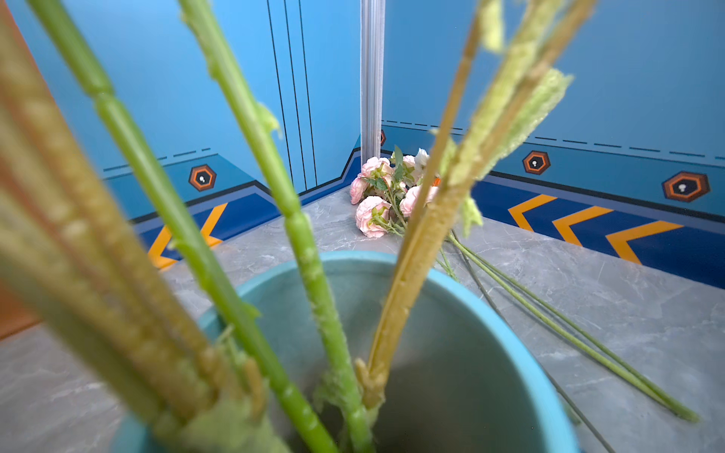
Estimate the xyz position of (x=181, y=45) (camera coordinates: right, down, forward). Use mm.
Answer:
(-261, -250, 386)

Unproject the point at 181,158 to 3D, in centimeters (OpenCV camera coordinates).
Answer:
(-29.0, -10.0, 42.9)

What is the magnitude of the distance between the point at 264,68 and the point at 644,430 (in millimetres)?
670

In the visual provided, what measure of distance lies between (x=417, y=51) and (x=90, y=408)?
759 millimetres

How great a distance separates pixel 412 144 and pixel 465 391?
672 mm

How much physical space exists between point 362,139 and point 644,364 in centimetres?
66.8

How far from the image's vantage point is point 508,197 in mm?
565

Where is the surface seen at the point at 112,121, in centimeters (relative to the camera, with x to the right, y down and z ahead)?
(-4.4, -1.7, 4.7)

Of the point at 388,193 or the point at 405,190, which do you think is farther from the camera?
the point at 405,190

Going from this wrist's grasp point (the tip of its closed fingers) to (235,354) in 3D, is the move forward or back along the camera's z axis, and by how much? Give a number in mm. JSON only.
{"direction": "back", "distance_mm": 37}

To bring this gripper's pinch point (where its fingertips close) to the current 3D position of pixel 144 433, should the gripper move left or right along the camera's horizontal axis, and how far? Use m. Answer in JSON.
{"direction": "left", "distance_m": 0.042}

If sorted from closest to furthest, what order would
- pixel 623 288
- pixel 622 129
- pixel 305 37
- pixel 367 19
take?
1. pixel 623 288
2. pixel 622 129
3. pixel 305 37
4. pixel 367 19

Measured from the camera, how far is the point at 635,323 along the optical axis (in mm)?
312

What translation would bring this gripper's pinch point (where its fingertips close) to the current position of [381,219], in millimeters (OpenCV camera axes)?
(53, -56, 387)

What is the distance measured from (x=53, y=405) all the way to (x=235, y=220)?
0.34 m

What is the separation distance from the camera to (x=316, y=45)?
1.822 feet

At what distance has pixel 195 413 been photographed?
4.9 cm

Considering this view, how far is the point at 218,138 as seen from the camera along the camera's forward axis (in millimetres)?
462

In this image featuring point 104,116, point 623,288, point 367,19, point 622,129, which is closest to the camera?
point 104,116

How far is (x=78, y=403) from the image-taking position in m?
0.25

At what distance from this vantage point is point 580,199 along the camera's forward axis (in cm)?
48.4

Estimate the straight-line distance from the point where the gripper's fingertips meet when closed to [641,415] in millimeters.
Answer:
317

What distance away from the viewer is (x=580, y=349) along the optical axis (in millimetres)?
285

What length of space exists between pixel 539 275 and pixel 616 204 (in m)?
0.22

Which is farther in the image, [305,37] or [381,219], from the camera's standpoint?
[305,37]

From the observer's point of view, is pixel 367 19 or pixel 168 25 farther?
pixel 367 19

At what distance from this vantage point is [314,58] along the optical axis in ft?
1.84
